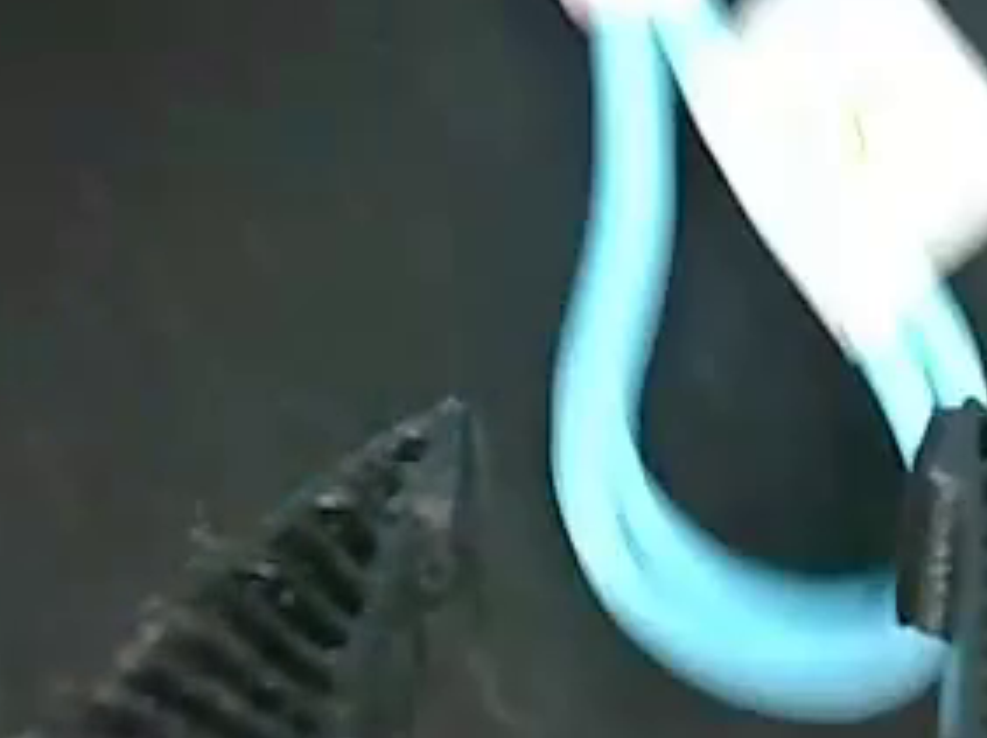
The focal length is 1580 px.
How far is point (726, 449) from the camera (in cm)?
19.0
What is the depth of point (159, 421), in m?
0.184
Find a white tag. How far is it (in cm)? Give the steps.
Location: (862, 127)
Endpoints: (750, 211), (969, 47)
Span in the image = sqrt((969 - 750)**2 + (211 - 47)**2) = 274 px
Actual span ~ 3.0 cm
Depth = focal length * actual span / span in the image = 1580 * 3.0 / 274 = 17.3 cm
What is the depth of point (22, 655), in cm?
19.1
